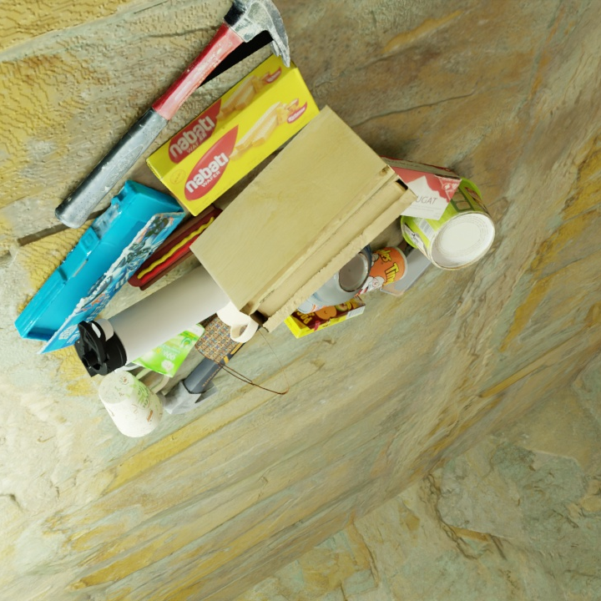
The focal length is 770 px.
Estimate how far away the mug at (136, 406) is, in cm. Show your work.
Edges: (125, 368), (126, 436)
True size across the view ≈ 10.7 cm
Size in pixels = √((126 - 125)² + (436 - 368)²) = 68 px
Distance = focal length · true size / size in pixels = 770 · 10.7 / 68 = 121.2 cm
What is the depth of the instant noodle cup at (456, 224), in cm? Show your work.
Edges: (405, 240), (480, 193)
True size across the view ≈ 14.8 cm
Size in pixels = √((480 - 405)² + (240 - 193)²) = 89 px
Distance = focal length · true size / size in pixels = 770 · 14.8 / 89 = 128.0 cm
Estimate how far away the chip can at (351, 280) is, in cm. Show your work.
Edges: (296, 311), (406, 266)
True size across the view ≈ 20.3 cm
Size in pixels = √((406 - 296)² + (311 - 266)²) = 119 px
Distance = focal length · true size / size in pixels = 770 · 20.3 / 119 = 131.4 cm
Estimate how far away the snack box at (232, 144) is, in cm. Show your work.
Edges: (166, 188), (302, 76)
True size across the view ≈ 20.7 cm
Size in pixels = √((302 - 166)² + (188 - 76)²) = 176 px
Distance = focal length · true size / size in pixels = 770 · 20.7 / 176 = 90.6 cm
